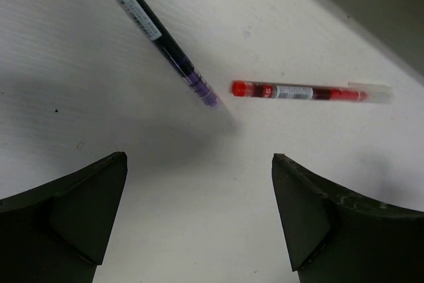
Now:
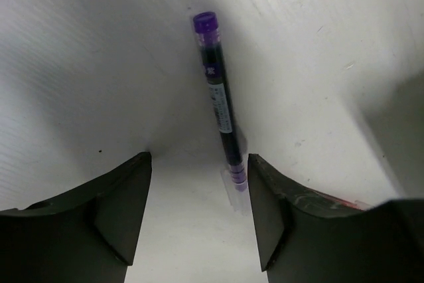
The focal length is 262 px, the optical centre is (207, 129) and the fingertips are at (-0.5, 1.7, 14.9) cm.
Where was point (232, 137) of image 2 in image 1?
[166, 41]
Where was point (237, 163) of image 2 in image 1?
[190, 71]
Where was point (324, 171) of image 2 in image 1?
[294, 58]
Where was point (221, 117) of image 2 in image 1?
[141, 21]
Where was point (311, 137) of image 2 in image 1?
[256, 20]
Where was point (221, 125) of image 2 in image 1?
[147, 31]
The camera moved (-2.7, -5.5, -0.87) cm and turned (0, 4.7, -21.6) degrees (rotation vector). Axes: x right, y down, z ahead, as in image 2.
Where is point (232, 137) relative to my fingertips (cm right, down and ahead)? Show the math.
In image 1: (166, 41)
Lens distortion: small
With the camera's turn undone = (166, 41) rotated by (0, -4.7, 21.6) degrees = (180, 27)
Parallax in y = 27 - 137 = -110 px
Pixels from centre = 27 - 129 = -102 px
Depth = (focal length · move down - pixels from centre · move ahead) / parallax = (262 · (-5.5) - (-102) · (-0.87)) / (-110) = (-1441 - 88.74) / (-110) = -1529.74 / (-110) = 13.9 cm
Right of the camera = (x - centre x) · depth / focal length = (232 - 207) · 13.9 / 262 = 1.3 cm
Down from the camera = (y - centre y) · depth / focal length = (137 - 129) · 13.9 / 262 = 0.4 cm
From the fingertips = (right, down, depth) - fingertips = (1.3, 0.4, 13.9) - (-0.5, 1.7, 14.9) = (1.8, -1.3, -1.0) cm
If I closed now, would that point be between the fingertips? maybe
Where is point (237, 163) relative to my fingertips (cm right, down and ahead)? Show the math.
In image 1: (190, 71)
Lens distortion: small
With the camera's turn undone = (190, 71) rotated by (0, -4.7, 21.6) degrees = (192, 64)
Parallax in y = 64 - 163 = -99 px
Pixels from centre = 64 - 129 = -65 px
Depth = (focal length · move down - pixels from centre · move ahead) / parallax = (262 · (-5.5) - (-65) · (-0.87)) / (-99) = (-1441 - 56.55) / (-99) = -1497.55 / (-99) = 15.1 cm
Right of the camera = (x - centre x) · depth / focal length = (237 - 207) · 15.1 / 262 = 1.7 cm
Down from the camera = (y - centre y) · depth / focal length = (163 - 129) · 15.1 / 262 = 2.0 cm
From the fingertips = (right, down, depth) - fingertips = (1.7, 2.0, 15.1) - (-0.5, 1.7, 14.9) = (2.2, 0.3, 0.2) cm
If I closed now, would that point be between the fingertips? maybe
